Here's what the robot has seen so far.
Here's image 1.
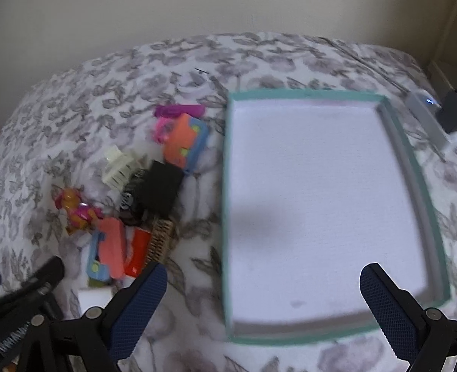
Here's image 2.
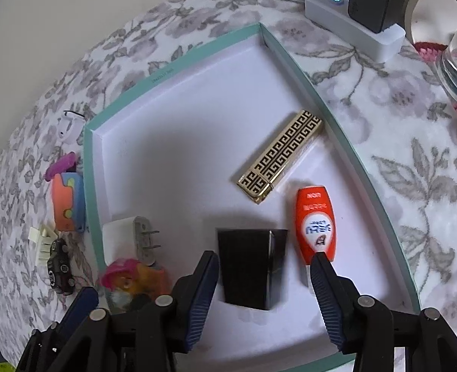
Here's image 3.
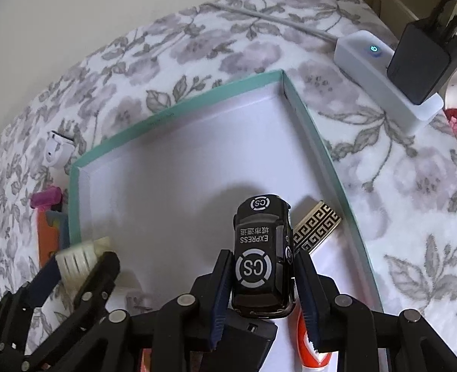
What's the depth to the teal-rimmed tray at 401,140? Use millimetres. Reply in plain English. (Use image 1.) The teal-rimmed tray at 401,140 is at a depth of 241 millimeters.
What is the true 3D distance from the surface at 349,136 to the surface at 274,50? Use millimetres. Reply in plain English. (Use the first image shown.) The vector from the surface at 349,136 to the surface at 274,50 has a length of 245 millimeters.
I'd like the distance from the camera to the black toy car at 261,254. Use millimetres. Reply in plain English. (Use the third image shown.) The distance from the camera to the black toy car at 261,254 comes out to 104 millimeters.
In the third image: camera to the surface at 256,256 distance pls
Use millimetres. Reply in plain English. The camera sees the surface at 256,256 at a depth of 104 millimeters.
